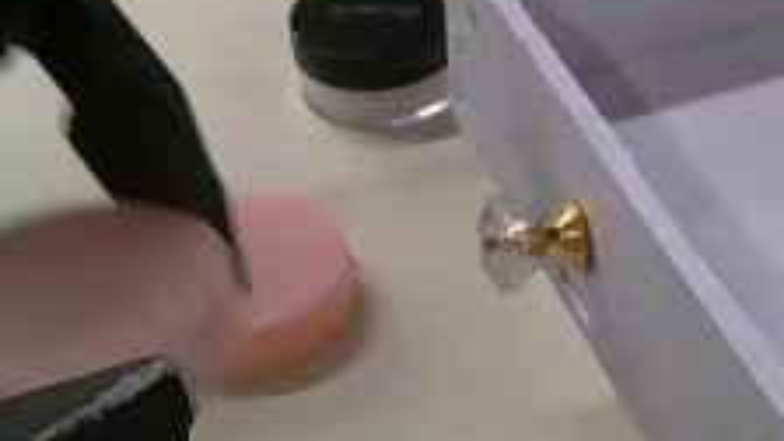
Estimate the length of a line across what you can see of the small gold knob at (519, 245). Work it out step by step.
Real size ≈ 1.9 cm
Edge pixels: (481, 245), (589, 245)
Size in pixels = 589 − 481 = 108 px
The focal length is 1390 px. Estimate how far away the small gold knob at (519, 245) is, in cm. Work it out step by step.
Depth = focal length × real size ÷ size in pixels = 1390 × 1.9 ÷ 108 = 24.5 cm
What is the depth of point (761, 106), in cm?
29.2
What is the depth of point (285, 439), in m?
0.33
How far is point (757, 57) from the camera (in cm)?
30.4
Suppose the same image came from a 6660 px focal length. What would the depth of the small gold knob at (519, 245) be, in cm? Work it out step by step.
Depth = focal length × real size ÷ size in pixels = 6660 × 1.9 ÷ 108 = 117.2 cm
